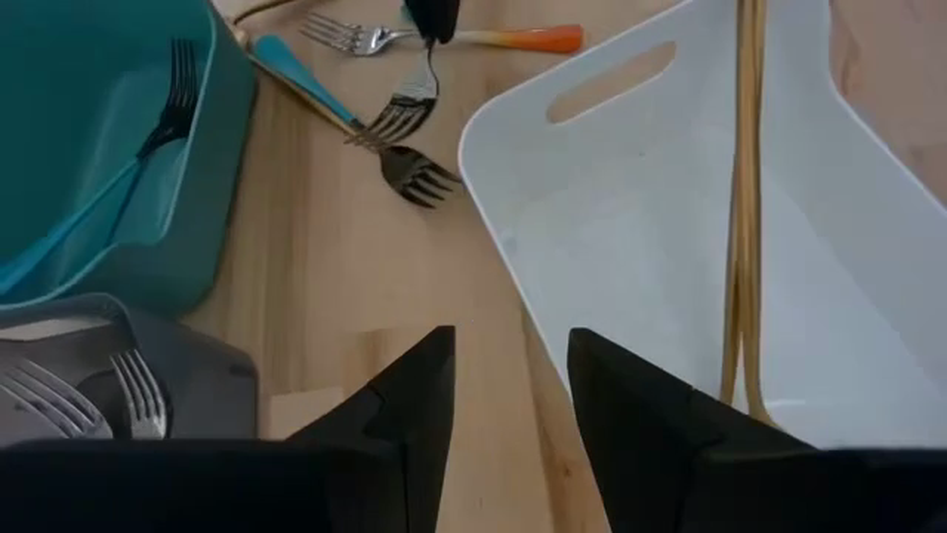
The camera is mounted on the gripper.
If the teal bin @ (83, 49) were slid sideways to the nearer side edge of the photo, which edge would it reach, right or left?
left
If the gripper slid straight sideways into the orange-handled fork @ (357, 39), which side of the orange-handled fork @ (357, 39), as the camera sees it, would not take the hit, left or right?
left
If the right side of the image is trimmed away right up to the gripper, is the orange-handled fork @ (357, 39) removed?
no
